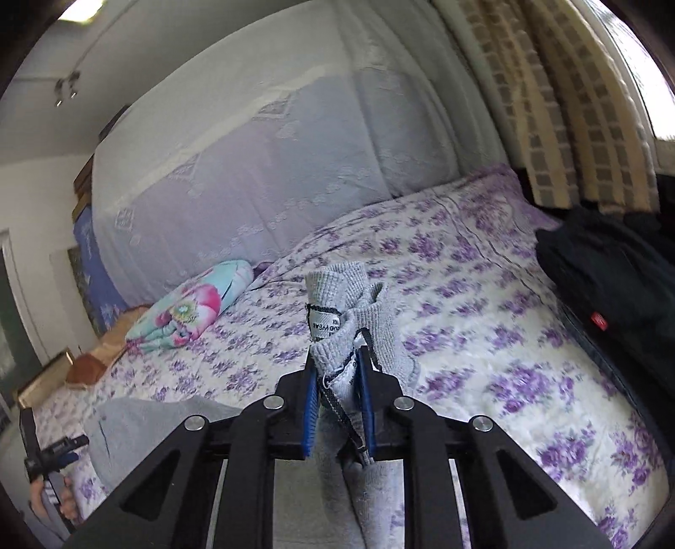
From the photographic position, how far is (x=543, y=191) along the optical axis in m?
0.412

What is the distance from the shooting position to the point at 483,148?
0.683 meters

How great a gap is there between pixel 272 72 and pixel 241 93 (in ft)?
0.481

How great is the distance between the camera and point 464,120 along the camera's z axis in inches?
26.29

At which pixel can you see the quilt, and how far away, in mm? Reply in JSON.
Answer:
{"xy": [190, 313], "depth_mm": 644}

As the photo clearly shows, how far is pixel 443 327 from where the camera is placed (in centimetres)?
35.9

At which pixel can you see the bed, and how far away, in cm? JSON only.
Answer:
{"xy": [485, 321], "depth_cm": 32.2}

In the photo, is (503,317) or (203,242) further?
(203,242)

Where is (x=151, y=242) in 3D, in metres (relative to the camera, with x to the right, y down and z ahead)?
(-0.873, -0.214, 0.963)

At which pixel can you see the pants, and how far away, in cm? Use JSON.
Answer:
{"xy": [359, 330], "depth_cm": 12.1}

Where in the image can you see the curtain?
(549,106)

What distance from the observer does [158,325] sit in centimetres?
65.5

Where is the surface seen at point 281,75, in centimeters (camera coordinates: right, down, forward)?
(-21.5, -78.8, 70.6)

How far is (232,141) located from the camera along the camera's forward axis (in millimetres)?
812

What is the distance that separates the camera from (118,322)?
0.871m

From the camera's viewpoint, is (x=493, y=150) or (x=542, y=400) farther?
(x=493, y=150)

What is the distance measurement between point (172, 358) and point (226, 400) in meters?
0.319

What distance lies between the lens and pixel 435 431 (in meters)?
0.062

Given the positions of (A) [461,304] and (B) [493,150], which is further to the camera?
(B) [493,150]

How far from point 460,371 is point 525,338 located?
0.312 feet

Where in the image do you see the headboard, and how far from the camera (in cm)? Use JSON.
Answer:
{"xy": [253, 169], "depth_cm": 84.1}

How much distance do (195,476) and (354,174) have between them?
0.830m
